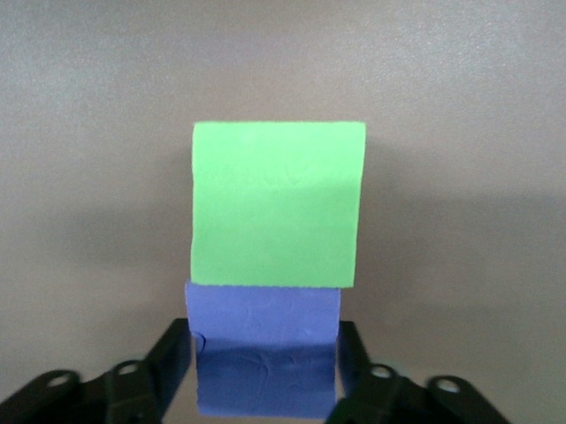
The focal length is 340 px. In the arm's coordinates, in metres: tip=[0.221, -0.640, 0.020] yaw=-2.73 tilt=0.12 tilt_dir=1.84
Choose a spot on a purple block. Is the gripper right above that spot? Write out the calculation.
Purple block: pixel (266, 339)
Spot straight below the gripper: (264, 345)
Error right in the image ≈ 0.004 m
Error up in the image ≈ 0.020 m
Image right, in the arm's axes = (cos(yaw), sin(yaw)) = (cos(-2.73), sin(-2.73)) = (-0.916, -0.400)
Image up, in the arm's axes = (-sin(yaw), cos(yaw)) = (0.400, -0.916)
Move = error right × image right + error up × image up = 0.004 × (-0.916, -0.400) + 0.020 × (0.400, -0.916) = (0.004, -0.020) m
New position = tip + move = (0.221, -0.640) + (0.004, -0.020) = (0.225, -0.660) m
Length of the move = √(0.004² + (-0.020)²) = 0.02040 m
Lined up (within 0.02 m)? 0.02040 ≥ 0.02, so no
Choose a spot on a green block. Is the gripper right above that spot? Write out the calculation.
Green block: pixel (276, 193)
Spot straight below the gripper: (264, 345)
Error right in the image ≈ 0.009 m
Error up in the image ≈ 0.078 m
Image right, in the arm's axes = (cos(yaw), sin(yaw)) = (cos(-2.73), sin(-2.73)) = (-0.916, -0.400)
Image up, in the arm's axes = (-sin(yaw), cos(yaw)) = (0.400, -0.916)
Move = error right × image right + error up × image up = 0.009 × (-0.916, -0.400) + 0.078 × (0.400, -0.916) = (0.023, -0.075) m
New position = tip + move = (0.221, -0.640) + (0.023, -0.075) = (0.244, -0.715) m
Length of the move = √(0.023² + (-0.075)²) = 0.078 m
Lined up (within 0.02 m)? 0.078 ≥ 0.02, so no
